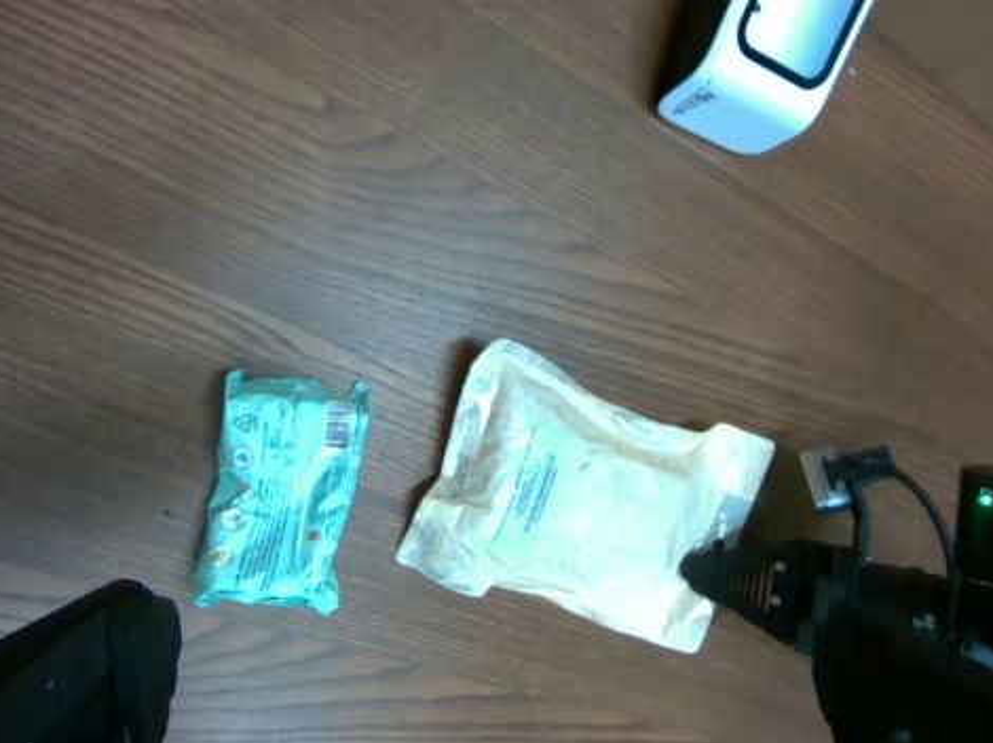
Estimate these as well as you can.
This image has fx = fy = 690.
- Which way could the white scanner slide in the image and risk hitting the green packet seen at (290, 450), left or right?
(A) right (B) left
- (B)
- Which way must the camera pan, right or left, for the white scanner to leave the frame without ever passing the middle?
(A) left (B) right
- (A)
- If one arm comes in from the left edge of the photo and another from the right, which arm is farther from the green packet seen at (290, 450), left or right?
(A) left (B) right
- (B)
